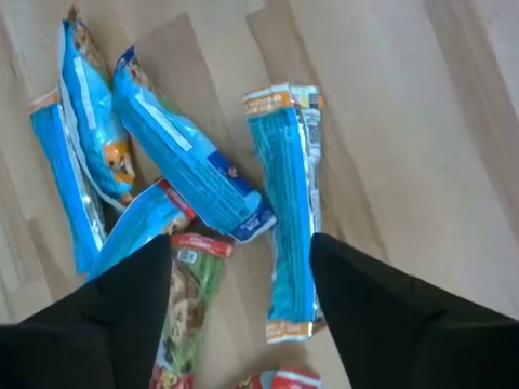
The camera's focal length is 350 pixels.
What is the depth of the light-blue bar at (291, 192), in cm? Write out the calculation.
True size ~ 13.5 cm
Opposite edges: (281, 85), (306, 340)
Apparent size = sqrt((306 - 281)**2 + (340 - 85)**2) = 256 px
Depth = focal length * true size / apparent size = 350 * 13.5 / 256 = 18.5 cm
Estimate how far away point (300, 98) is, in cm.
18.3
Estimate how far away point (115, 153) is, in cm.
22.1
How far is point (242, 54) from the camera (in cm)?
20.0
